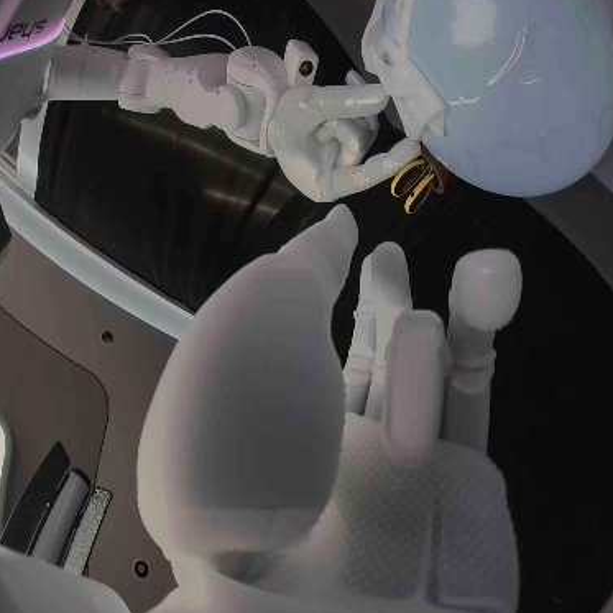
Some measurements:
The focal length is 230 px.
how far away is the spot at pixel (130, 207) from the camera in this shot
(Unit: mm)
1072mm.
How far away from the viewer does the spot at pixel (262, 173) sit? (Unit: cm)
112.0cm.
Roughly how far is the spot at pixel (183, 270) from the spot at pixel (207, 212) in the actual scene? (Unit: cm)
42.7cm.
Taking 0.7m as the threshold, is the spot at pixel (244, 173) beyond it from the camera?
Yes.
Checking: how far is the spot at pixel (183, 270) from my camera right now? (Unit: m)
1.422m.
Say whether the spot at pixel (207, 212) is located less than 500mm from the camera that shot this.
No.
